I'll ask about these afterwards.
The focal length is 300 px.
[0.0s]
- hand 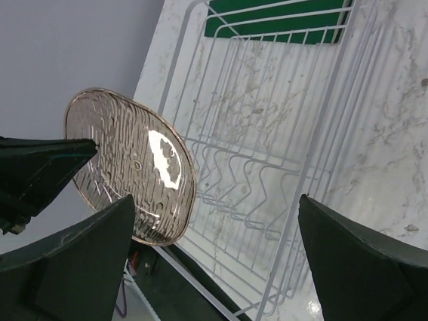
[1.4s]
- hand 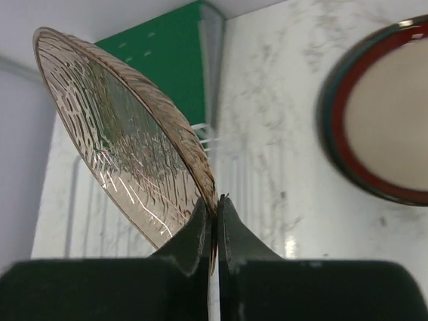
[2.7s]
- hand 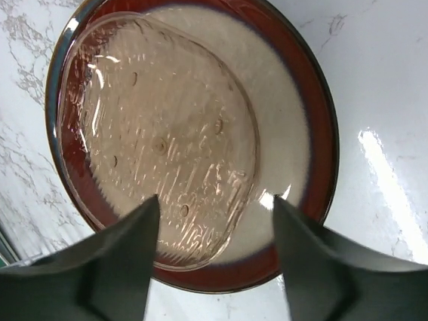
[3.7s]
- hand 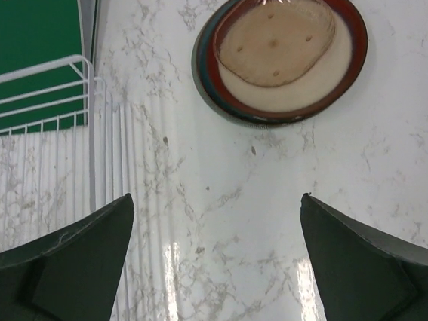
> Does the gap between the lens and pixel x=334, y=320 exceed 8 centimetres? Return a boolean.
True
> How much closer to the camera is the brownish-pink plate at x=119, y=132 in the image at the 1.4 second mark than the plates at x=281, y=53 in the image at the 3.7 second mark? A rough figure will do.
20 centimetres.
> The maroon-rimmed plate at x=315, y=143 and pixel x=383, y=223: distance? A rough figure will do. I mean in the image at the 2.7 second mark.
9 centimetres.
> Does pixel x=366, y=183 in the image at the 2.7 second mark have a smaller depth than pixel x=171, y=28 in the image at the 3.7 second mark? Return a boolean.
True
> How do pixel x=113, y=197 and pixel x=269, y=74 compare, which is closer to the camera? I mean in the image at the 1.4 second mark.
Pixel x=113, y=197.
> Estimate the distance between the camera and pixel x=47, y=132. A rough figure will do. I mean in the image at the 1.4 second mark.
88 centimetres.
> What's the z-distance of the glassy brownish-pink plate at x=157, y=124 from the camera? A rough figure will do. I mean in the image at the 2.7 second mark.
20 centimetres.
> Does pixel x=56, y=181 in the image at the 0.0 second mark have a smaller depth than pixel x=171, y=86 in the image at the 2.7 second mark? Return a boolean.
False
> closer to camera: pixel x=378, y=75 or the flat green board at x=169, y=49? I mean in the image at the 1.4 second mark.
Pixel x=378, y=75.
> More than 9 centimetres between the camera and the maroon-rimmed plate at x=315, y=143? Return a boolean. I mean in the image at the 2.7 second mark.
True
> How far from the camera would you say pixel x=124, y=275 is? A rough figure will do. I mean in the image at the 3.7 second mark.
40 centimetres.
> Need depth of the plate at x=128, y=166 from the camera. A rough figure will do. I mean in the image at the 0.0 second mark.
29 centimetres.
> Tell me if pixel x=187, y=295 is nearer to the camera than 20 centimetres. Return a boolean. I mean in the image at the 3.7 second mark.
False
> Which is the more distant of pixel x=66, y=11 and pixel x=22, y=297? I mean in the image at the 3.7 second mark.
Pixel x=66, y=11.
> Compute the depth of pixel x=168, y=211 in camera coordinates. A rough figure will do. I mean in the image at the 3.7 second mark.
41 centimetres.
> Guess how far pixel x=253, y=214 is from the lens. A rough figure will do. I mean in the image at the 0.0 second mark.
47 centimetres.
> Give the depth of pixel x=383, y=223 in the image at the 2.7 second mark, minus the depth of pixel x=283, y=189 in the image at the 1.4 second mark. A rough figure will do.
-22 centimetres.
